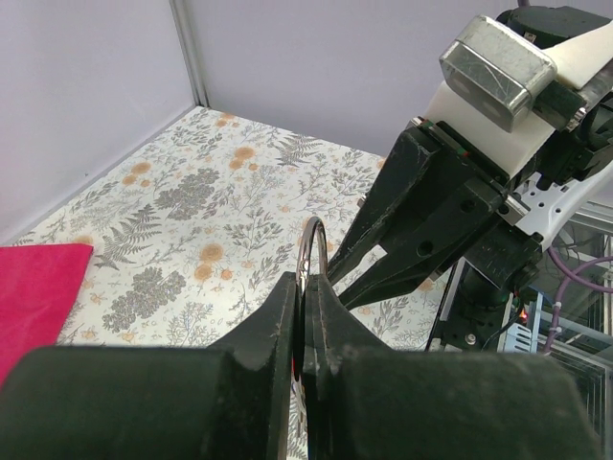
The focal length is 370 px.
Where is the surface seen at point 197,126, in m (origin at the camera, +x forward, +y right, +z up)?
(0.892, -0.267, 0.260)

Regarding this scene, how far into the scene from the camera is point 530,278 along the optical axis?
1.441 ft

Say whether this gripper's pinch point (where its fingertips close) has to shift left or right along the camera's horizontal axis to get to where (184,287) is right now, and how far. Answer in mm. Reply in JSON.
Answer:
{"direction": "left", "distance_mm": 192}

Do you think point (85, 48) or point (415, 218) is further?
point (85, 48)

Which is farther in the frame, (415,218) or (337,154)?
(337,154)

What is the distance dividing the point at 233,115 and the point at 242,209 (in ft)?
1.119

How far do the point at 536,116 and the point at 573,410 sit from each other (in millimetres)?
171

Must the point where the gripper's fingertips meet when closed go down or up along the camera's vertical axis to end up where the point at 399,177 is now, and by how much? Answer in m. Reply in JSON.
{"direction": "up", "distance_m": 0.050}

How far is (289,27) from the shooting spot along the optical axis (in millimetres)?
756

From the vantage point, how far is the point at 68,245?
623 mm

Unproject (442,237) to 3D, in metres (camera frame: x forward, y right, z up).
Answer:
(0.201, 0.072, -0.001)

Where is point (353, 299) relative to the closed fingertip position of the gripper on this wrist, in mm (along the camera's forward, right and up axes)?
(77, 31, -20)

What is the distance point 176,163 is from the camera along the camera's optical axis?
31.50 inches

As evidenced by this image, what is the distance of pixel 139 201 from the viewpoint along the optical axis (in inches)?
28.34

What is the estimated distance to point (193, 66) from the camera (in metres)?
0.924

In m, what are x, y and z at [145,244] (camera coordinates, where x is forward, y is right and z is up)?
(0.647, -0.285, -0.017)

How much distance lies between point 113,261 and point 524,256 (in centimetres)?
61.4

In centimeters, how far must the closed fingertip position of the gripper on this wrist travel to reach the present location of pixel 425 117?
12.9

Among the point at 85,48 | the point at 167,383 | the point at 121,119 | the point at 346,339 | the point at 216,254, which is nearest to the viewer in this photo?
the point at 167,383

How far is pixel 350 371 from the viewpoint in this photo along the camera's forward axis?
35mm

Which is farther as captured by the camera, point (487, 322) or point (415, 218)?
point (487, 322)

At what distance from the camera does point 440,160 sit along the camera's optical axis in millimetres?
201

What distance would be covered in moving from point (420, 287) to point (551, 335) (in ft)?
0.615

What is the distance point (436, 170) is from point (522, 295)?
453 millimetres

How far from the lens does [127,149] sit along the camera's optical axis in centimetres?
84.0

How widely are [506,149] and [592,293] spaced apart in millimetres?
543

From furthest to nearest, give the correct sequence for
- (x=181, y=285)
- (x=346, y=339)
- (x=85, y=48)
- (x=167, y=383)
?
1. (x=85, y=48)
2. (x=181, y=285)
3. (x=346, y=339)
4. (x=167, y=383)
